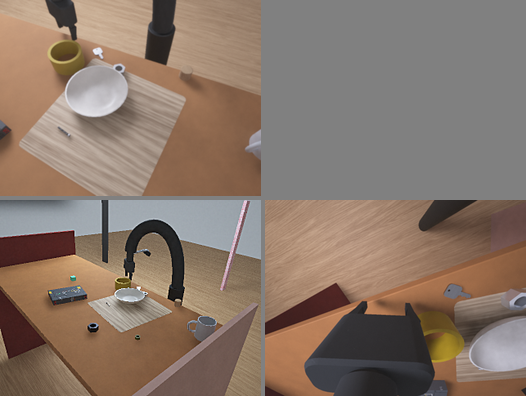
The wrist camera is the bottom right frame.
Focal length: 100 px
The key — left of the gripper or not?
no

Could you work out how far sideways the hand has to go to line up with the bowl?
right: 258 millimeters

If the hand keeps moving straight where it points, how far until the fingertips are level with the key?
7 millimeters

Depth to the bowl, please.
228 millimeters

